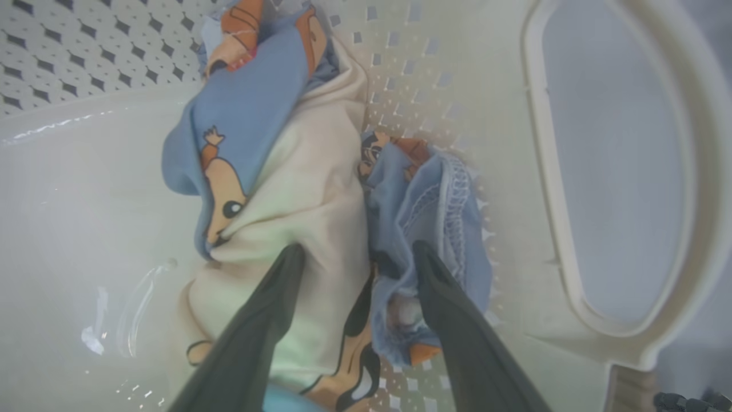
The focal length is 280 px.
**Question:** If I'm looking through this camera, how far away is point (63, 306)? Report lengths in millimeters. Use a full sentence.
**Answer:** The camera is separated from point (63, 306) by 195 mm.

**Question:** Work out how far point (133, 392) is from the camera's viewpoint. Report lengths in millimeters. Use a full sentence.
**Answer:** In this image, the depth of point (133, 392) is roughly 198 mm.

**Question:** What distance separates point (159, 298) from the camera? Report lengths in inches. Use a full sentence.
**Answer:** The estimated depth of point (159, 298) from the camera is 8.4 in.

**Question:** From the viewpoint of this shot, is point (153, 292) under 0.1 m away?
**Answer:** no

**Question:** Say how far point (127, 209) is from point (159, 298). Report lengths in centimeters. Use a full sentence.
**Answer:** The estimated distance from point (159, 298) to point (127, 209) is 7.2 cm.

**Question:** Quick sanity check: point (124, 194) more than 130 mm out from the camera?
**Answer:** yes

